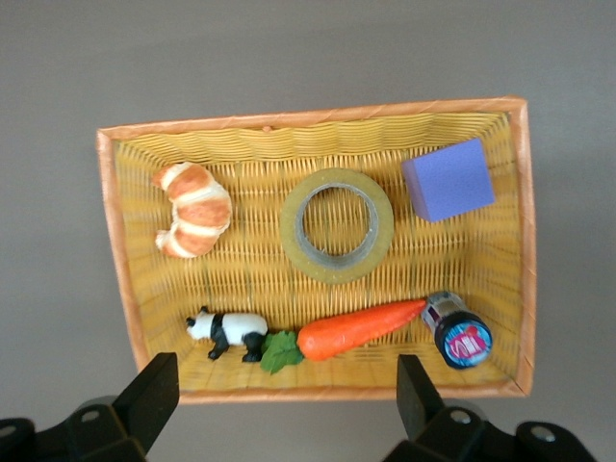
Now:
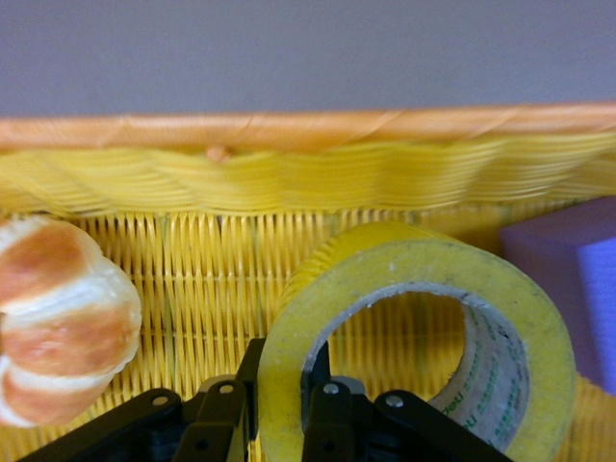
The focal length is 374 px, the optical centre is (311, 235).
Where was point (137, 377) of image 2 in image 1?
[227, 243]
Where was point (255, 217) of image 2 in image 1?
[282, 161]
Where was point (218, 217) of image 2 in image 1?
[264, 162]
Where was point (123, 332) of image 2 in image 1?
[226, 210]
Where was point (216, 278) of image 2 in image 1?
[264, 192]
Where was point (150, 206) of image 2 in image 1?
[233, 157]
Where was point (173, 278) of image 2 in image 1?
[244, 193]
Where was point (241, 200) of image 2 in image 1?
[275, 152]
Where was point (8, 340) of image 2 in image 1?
[182, 210]
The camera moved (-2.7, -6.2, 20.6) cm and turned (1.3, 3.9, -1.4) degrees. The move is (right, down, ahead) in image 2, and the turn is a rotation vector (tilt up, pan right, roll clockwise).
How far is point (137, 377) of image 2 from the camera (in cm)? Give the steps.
In image 1: (227, 243)
Lens distortion: small
Corrected for the turn = (227, 243) rotated by (-1.3, -3.9, 1.4) degrees = (199, 249)
Shift in y = 249 - 377 = -128 px
Pixels from centre = 249 - 235 = 14 px
Depth = (focal length × move down - pixels from centre × move ahead) / shift = (374 × (-6.2) - 14 × 20.6) / (-128) = (-2318.8 - 288.4) / (-128) = -2607.2 / (-128) = 20.4 cm
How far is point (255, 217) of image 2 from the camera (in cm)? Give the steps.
In image 1: (282, 161)
Lens distortion: small
Corrected for the turn = (282, 161) rotated by (-1.3, -3.9, 1.4) degrees = (258, 168)
Shift in y = 168 - 217 = -49 px
Pixels from centre = 168 - 235 = -67 px
Depth = (focal length × move down - pixels from centre × move ahead) / shift = (374 × (-6.2) - (-67) × 20.6) / (-49) = (-2318.8 - (-1380.2)) / (-49) = -938.6 / (-49) = 19.2 cm
